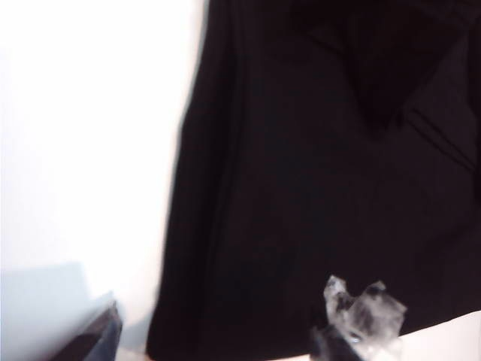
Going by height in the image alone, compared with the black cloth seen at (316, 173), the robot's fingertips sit lower.
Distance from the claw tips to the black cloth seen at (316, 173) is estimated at 9.6 cm.
